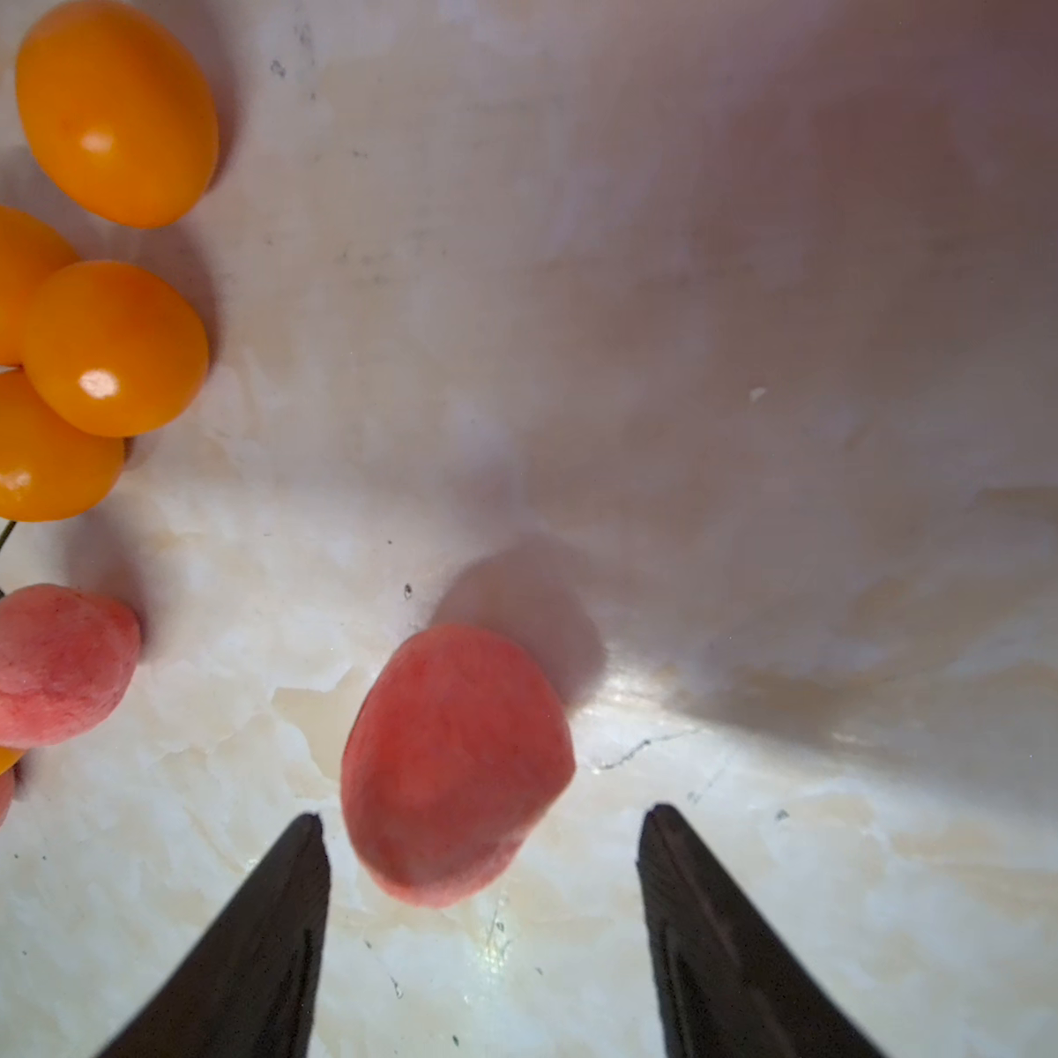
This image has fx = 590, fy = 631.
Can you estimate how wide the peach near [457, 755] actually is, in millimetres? 34 millimetres
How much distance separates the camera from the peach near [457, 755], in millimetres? 94 millimetres
